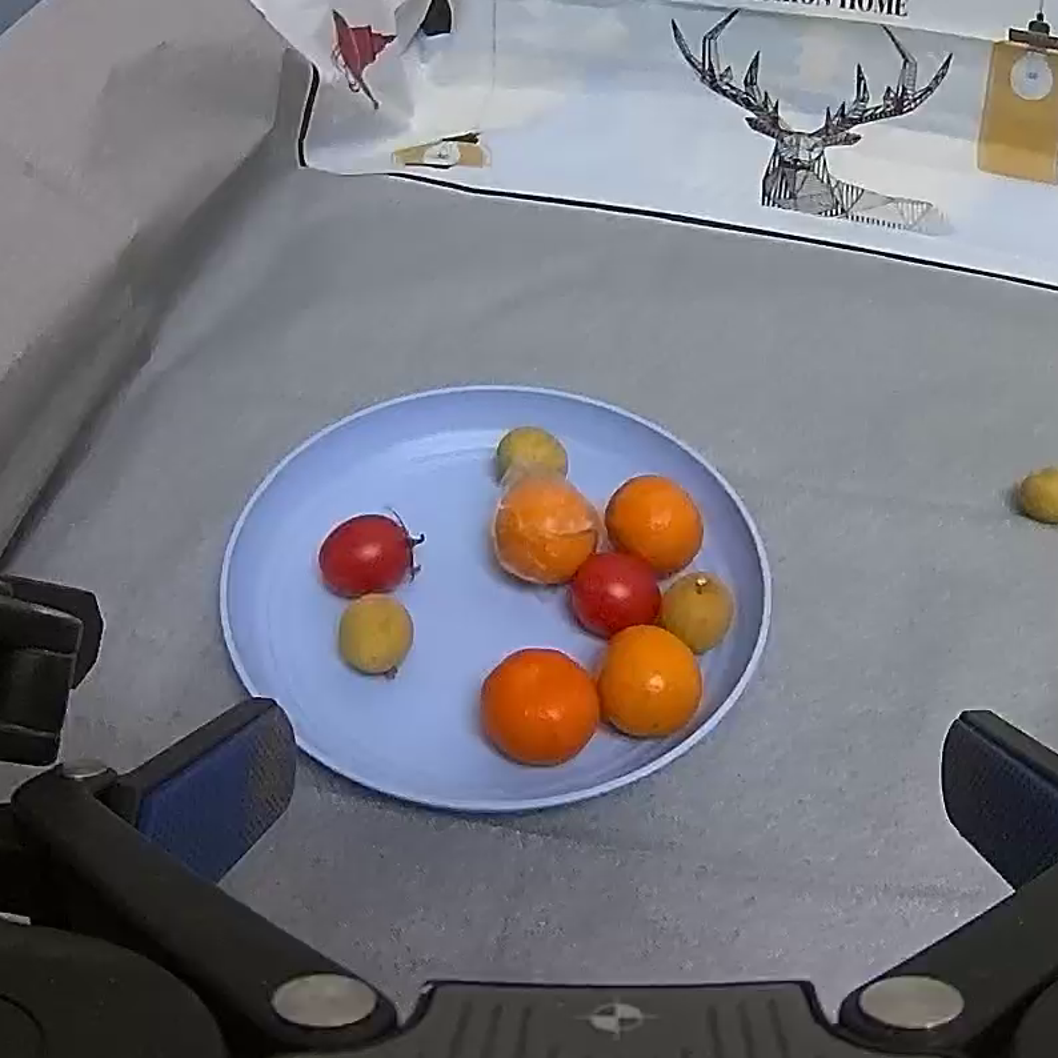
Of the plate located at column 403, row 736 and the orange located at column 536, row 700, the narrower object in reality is the orange.
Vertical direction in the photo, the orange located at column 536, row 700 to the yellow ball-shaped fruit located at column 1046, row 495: up.
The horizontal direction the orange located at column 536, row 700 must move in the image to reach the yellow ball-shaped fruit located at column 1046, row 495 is right.
